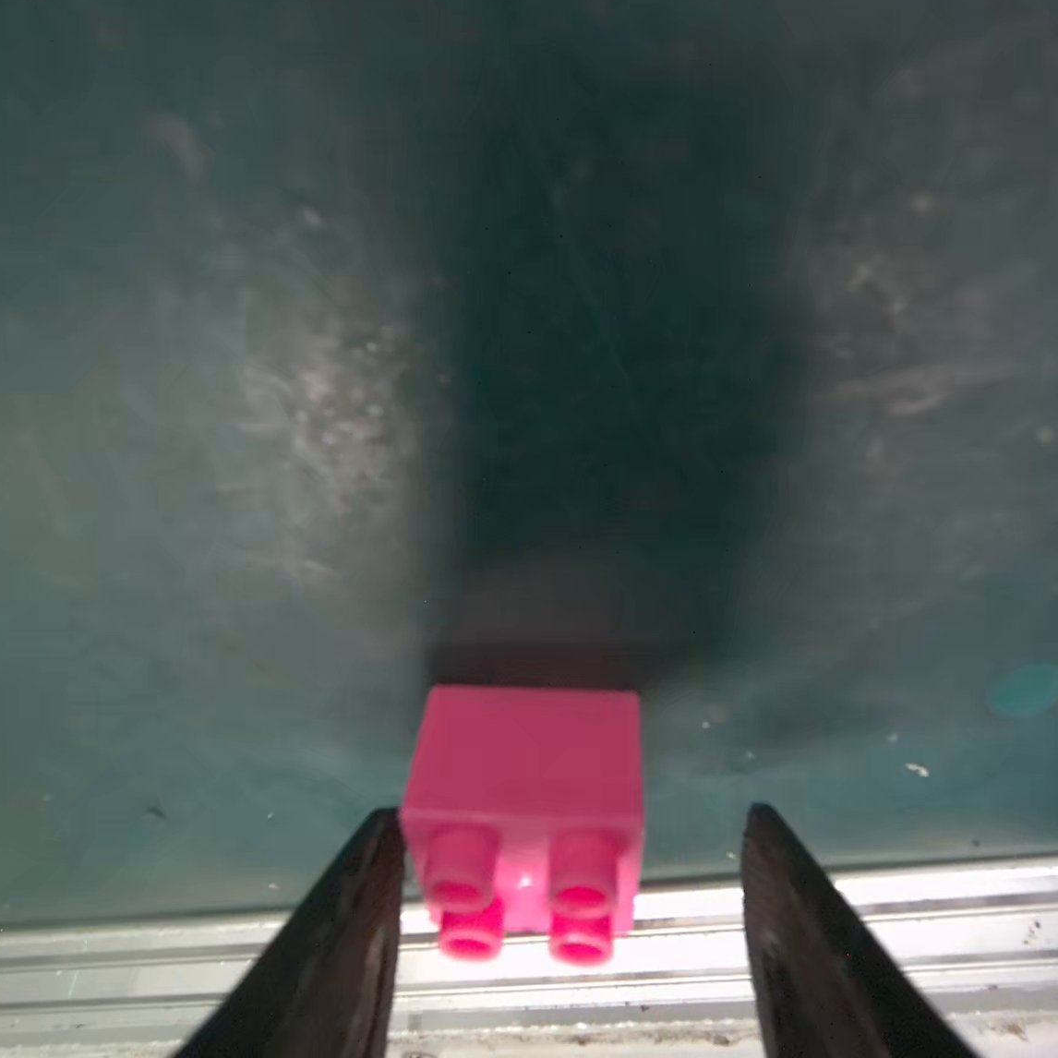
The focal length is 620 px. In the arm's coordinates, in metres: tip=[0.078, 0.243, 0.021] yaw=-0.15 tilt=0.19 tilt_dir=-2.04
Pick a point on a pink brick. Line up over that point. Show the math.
Pink brick: at (524, 774)
Spot straight below the gripper: (559, 848)
Offset right in the picture ~ -0.004 m
Offset up in the picture ~ 0.020 m
Picture right, in the arm's axes = (cos(yaw), sin(yaw)) = (cos(-0.15), sin(-0.15)) = (0.989, -0.149)
Picture up, in the arm's axes = (-sin(yaw), cos(yaw)) = (0.149, 0.989)
Move = offset right * picture right + offset up * picture up = -0.004 * (0.989, -0.149) + 0.020 * (0.149, 0.989) = (-0.001, 0.020) m
New position = tip + move = (0.078, 0.243) + (-0.001, 0.020) = (0.077, 0.263) m
Distance to move = sqrt((-0.001)**2 + 0.020**2) = 0.02002 m
Lined up to begin with (within 0.02 m)? 0.02002 >= 0.02, so no
